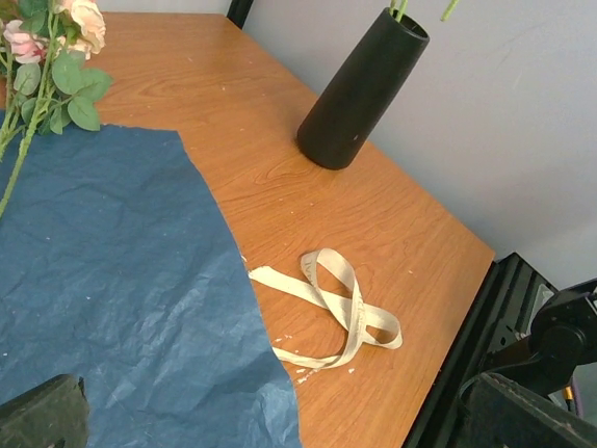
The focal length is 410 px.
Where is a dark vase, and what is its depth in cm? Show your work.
Position in the image: (363, 88)
Endpoints: (336, 72), (387, 106)
Size in the image = sqrt((387 - 336)^2 + (106 - 72)^2) = 61 px
Actual size ≈ 8.4 cm
Depth = focal length * actual size / size in the image = 410 * 8.4 / 61 = 56.5 cm
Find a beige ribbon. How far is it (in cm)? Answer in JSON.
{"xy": [334, 309], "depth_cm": 44.2}
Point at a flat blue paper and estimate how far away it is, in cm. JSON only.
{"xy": [77, 270], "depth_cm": 34.0}
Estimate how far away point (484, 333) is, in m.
0.532
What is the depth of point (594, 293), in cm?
38.9
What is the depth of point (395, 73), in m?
0.514
